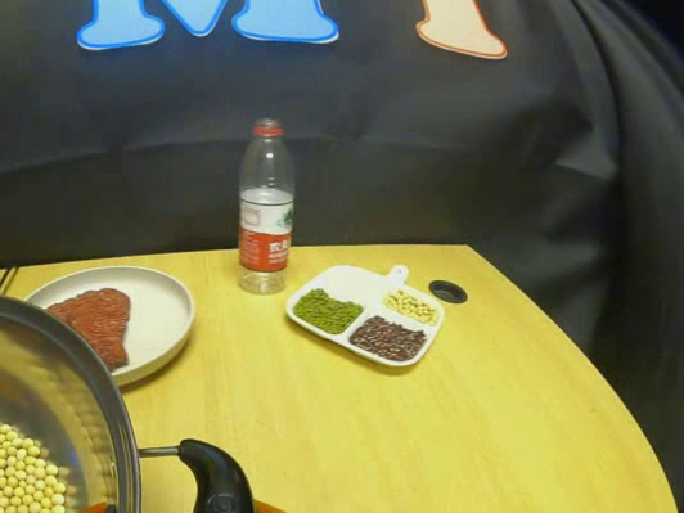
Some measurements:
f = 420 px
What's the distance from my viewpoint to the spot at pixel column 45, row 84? About 38 cm.
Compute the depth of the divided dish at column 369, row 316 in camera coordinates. Estimated at 46 cm.
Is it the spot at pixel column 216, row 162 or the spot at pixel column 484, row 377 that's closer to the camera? The closer one is the spot at pixel column 484, row 377.
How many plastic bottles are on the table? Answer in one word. One
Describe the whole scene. A light wooden table stands in front of a black backdrop with parts of large colored letters on it. On the table are a clear bottle with a red and white label, a white sectioned dish holding green, pale and dark beans, and a pale plate with what looks like a piece of raw meat. A metal pan with a black handle and round, pale yellow beans inside is at the lower left.
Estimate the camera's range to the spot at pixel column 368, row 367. Close to 40 cm.
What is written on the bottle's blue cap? The cap is red, not blue.
